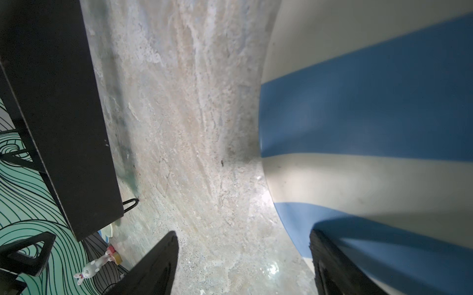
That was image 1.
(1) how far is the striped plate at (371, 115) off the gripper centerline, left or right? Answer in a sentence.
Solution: Compared with the fingertips, the striped plate at (371, 115) sits off to the side by 0.050 meters right.
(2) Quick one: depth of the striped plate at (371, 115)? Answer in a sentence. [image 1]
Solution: Looking through the camera, the striped plate at (371, 115) is about 0.064 meters away.
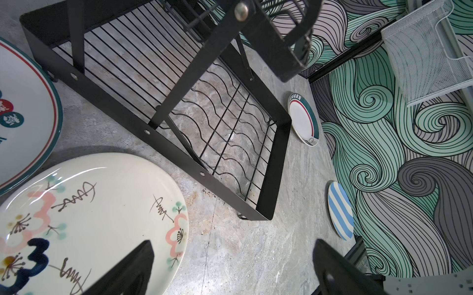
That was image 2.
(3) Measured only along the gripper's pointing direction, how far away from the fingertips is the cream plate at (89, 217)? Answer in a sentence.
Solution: The approach-axis offset between the TCP and the cream plate at (89, 217) is 0.091 meters.
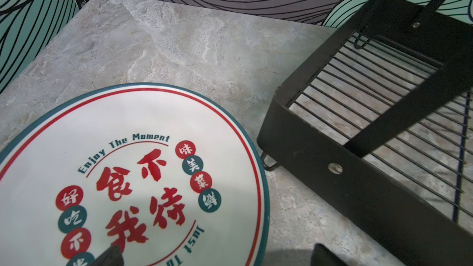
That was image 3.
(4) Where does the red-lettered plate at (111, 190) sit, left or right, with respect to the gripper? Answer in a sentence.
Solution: To line up with the red-lettered plate at (111, 190), the gripper must shift left.
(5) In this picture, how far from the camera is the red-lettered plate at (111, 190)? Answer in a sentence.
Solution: Seen from the camera, the red-lettered plate at (111, 190) lies at a depth of 0.155 meters.
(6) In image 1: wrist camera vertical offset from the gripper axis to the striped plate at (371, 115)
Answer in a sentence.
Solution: In the tool frame, the up-or-down offset from the tool line to the striped plate at (371, 115) is 0.069 meters up.
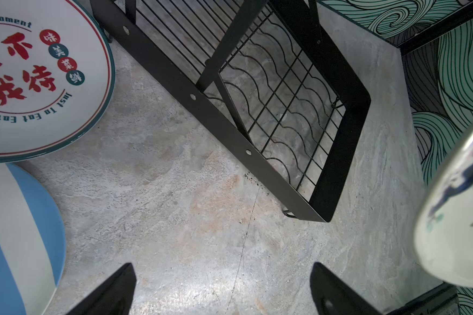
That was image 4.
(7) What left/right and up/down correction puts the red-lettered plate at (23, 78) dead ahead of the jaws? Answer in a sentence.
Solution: Lining up the fingers on the red-lettered plate at (23, 78) means moving them 0.214 meters left and 0.079 meters up.
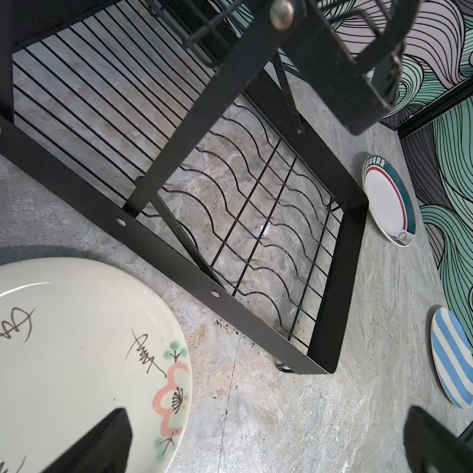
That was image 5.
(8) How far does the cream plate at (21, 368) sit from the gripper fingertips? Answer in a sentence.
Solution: The distance from the fingertips to the cream plate at (21, 368) is 0.212 meters.
